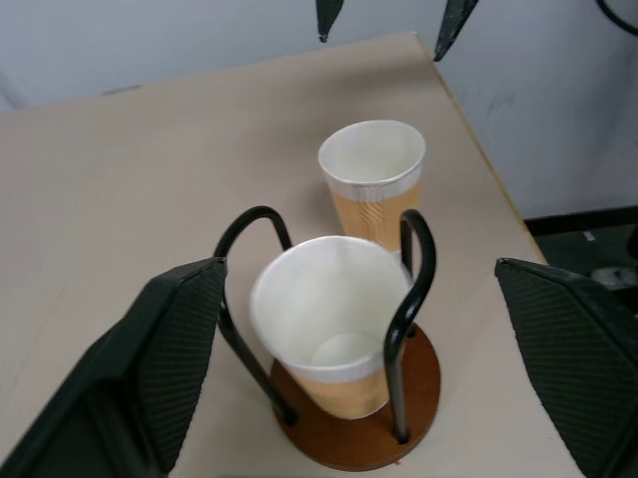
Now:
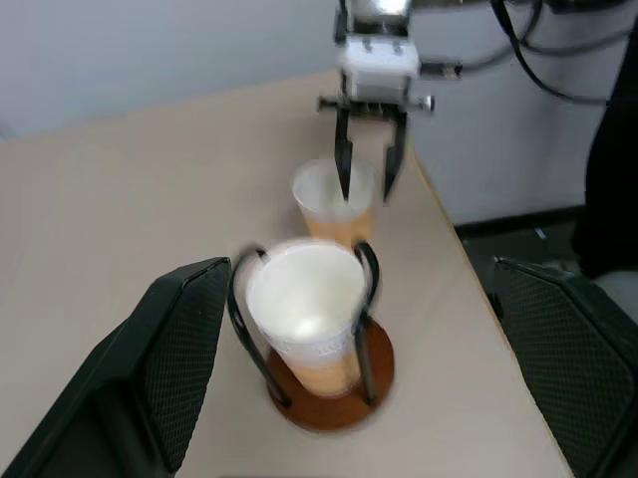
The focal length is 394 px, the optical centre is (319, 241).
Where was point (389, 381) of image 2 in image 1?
[432, 413]
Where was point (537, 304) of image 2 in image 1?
on the gripper
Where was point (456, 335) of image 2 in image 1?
hidden
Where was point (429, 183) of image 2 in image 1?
[485, 162]
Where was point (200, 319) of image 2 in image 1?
on the gripper
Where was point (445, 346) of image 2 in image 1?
[506, 366]
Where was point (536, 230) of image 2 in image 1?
[584, 232]
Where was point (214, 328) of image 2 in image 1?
on the gripper
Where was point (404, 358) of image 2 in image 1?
[451, 378]
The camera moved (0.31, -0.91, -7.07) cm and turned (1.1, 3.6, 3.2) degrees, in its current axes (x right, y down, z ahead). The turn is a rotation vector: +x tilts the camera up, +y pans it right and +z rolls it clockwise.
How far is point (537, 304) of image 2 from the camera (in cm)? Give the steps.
Same point in image 1: it moves with the camera, so can't triangulate
Estimated depth ≈ 8.2 cm
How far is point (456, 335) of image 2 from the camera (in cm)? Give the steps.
Same point in image 1: hidden, so can't triangulate
Estimated depth ≈ 32.2 cm
